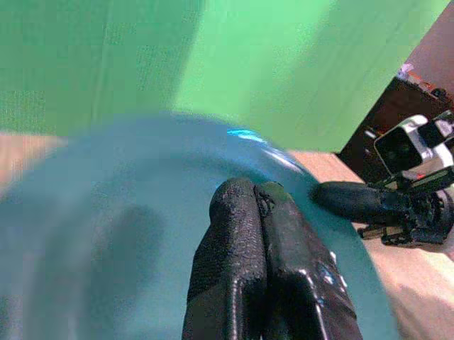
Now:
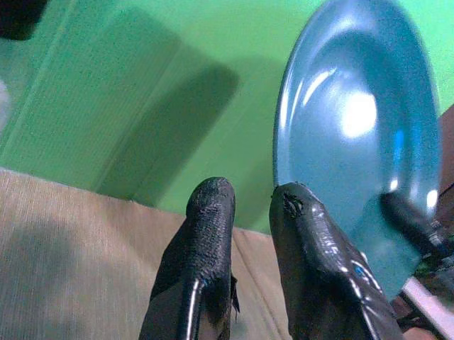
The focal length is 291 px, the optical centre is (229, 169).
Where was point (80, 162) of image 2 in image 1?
[60, 110]
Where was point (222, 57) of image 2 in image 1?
out of view
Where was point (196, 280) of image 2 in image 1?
on the gripper
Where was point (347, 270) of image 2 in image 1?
on the gripper
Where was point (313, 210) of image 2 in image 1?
on the gripper
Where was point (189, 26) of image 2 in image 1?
out of view
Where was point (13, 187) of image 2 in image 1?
out of view
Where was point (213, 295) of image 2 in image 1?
on the gripper
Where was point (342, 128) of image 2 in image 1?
out of view
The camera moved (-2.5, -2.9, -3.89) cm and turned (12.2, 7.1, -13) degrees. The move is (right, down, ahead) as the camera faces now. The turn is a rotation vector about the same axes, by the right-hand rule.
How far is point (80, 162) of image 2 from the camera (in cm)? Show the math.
In image 1: (60, 110)
Lens distortion: small
Without the rotation = (60, 110) rotated by (-12.2, -7.1, 13) degrees = (27, 128)
Parallax in x = 27 − 80 = -53 px
Pixels from centre = 27 − 229 = -202 px
Depth = (focal length × move right − pixels from centre × move ahead) ÷ parallax = (291 × (-2.5) − (-202) × (-3.89)) ÷ (-53) = (-727.5 − 785.78) ÷ (-53) = -1513.28 ÷ (-53) = 28.6 cm
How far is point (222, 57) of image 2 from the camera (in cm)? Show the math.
In image 1: out of view, so can't triangulate
Depth ≈ 28.1 cm
